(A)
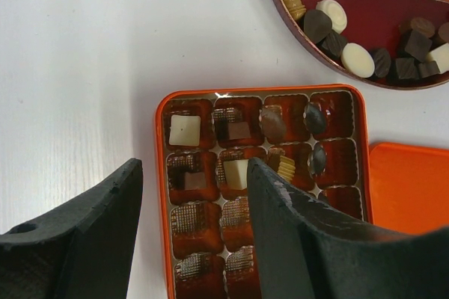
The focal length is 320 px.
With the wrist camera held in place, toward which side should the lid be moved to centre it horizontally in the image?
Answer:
left
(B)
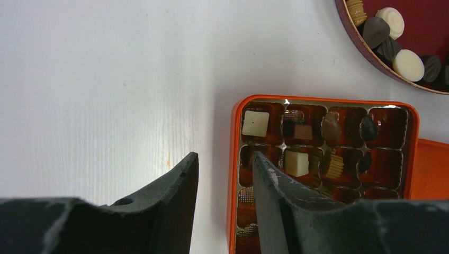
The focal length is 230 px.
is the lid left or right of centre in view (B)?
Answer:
right
